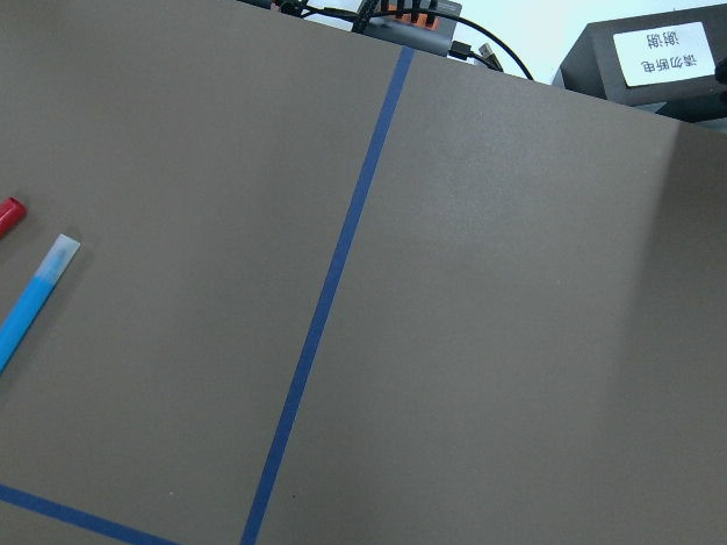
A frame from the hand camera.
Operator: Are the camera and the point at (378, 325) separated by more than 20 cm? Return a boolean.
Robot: True
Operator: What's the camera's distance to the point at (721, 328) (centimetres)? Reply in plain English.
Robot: It's roughly 38.4 cm from the lens.
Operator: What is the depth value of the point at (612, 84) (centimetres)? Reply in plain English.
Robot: About 45.0 cm.
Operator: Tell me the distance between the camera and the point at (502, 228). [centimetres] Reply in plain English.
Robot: Roughly 39.7 cm from the viewpoint.
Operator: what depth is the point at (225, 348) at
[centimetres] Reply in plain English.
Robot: About 38.5 cm from the camera.
